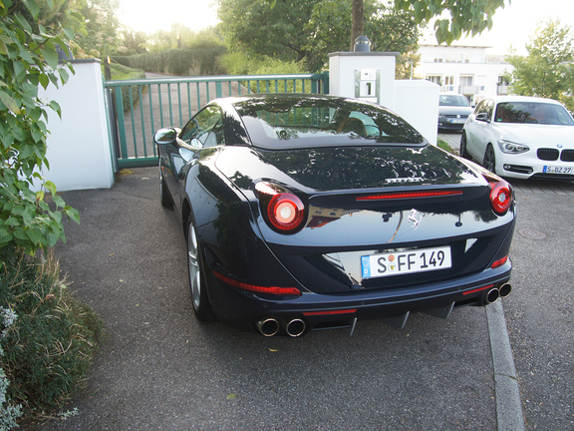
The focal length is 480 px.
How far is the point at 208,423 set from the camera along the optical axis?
225 centimetres

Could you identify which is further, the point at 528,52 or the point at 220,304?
the point at 528,52

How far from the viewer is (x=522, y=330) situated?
318 centimetres

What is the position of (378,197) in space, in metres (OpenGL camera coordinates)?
(0.44, 0.09, -2.30)

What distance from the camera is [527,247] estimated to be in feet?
15.8

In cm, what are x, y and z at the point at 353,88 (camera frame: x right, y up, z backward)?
(109, 210, -794)

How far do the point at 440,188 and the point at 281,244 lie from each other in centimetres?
87

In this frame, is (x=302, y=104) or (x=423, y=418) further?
(x=302, y=104)

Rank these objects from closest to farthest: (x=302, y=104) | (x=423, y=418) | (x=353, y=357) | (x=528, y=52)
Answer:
(x=423, y=418) < (x=353, y=357) < (x=302, y=104) < (x=528, y=52)

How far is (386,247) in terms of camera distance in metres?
2.31

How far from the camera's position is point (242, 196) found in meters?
2.41

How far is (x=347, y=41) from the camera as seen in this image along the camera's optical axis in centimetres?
2105

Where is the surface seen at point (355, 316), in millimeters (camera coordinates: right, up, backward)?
(331, -491, -2335)

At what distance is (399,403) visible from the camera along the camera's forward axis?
7.92 ft

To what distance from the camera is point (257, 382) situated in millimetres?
2583

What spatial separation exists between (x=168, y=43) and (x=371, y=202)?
70.3 m

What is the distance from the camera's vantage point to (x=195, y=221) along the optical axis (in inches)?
114

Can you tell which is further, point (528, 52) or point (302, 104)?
point (528, 52)

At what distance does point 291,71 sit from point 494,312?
58.6ft

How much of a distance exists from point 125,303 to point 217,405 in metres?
1.38

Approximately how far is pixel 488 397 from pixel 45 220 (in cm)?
250

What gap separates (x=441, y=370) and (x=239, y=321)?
118 centimetres

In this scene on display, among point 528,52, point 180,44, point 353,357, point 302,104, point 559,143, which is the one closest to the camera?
point 353,357
